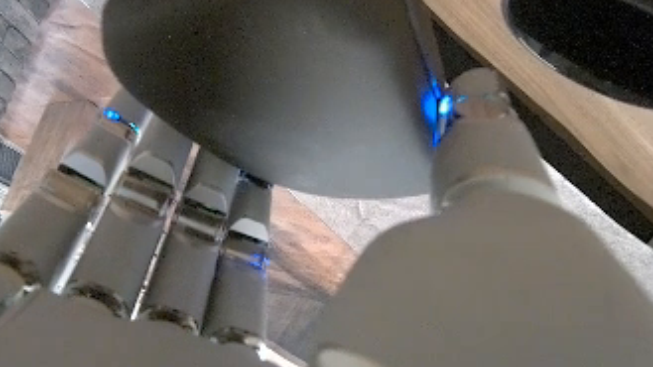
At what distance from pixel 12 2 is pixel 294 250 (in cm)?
43.5

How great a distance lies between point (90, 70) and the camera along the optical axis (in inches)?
18.53

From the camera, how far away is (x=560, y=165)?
70.8 cm

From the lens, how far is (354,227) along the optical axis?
2.078 feet

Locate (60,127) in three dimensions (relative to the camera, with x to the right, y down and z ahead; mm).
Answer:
(-314, -62, 475)

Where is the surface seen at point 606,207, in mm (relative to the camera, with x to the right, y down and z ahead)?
(421, 38, 776)

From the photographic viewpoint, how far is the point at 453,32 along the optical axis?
0.63 meters

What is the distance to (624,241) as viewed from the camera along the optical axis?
2.599ft

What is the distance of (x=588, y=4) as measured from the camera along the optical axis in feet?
0.79

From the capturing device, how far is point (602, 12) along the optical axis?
0.794 ft

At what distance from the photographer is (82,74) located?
0.47m

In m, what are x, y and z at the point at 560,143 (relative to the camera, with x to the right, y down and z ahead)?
(0.325, -0.049, 0.712)

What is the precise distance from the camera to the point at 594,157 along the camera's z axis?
73.6 cm
